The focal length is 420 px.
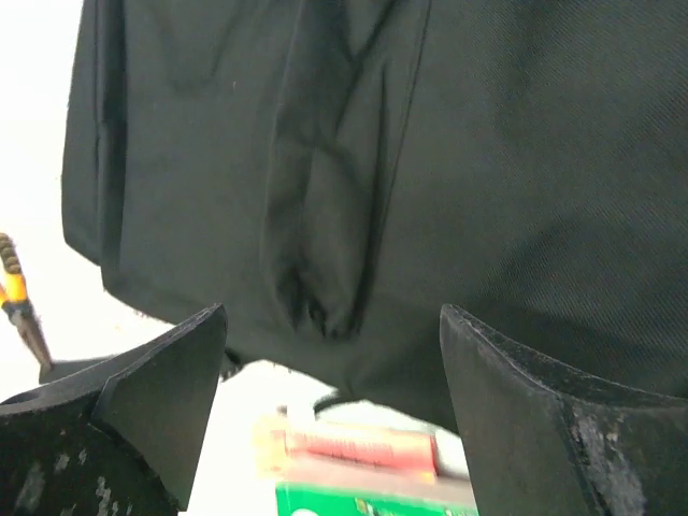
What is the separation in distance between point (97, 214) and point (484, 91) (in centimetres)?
26.8

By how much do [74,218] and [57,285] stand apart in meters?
0.152

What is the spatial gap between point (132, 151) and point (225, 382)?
0.184 metres

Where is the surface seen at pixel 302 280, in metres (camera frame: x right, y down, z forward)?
(-0.025, 0.010, 0.234)

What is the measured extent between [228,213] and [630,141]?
212 mm

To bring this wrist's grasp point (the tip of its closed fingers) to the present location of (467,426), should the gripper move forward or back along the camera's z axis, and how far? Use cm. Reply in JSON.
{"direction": "back", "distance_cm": 3.5}

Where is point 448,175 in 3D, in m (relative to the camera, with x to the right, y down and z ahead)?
(0.051, -0.043, 0.212)

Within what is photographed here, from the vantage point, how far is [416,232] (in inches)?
8.54

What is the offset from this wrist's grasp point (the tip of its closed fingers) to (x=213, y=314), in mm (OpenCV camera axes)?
(-39, -2, -9)

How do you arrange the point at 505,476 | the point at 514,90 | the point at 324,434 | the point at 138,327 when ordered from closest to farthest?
the point at 505,476 < the point at 514,90 < the point at 324,434 < the point at 138,327

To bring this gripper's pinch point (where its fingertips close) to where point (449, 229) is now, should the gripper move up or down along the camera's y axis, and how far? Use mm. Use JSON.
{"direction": "up", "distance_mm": 35}

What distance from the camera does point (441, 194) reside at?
0.213m

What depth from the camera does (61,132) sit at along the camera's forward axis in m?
0.387

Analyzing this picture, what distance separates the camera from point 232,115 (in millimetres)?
260

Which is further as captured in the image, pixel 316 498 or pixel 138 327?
pixel 138 327

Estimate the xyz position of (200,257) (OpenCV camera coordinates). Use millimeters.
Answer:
(-96, -2, 274)

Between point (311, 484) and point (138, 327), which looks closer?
point (311, 484)

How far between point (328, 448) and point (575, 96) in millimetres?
227

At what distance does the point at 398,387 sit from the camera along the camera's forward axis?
0.212 m

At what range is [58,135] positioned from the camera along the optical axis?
1.280 ft

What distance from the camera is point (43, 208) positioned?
1.361 feet

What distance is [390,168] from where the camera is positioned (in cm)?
22.5

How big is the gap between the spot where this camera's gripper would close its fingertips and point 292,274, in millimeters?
88

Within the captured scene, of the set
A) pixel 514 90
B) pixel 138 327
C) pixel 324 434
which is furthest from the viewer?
pixel 138 327

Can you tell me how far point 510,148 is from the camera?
19.5 centimetres

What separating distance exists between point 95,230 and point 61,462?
0.919 ft

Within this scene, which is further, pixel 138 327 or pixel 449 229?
pixel 138 327
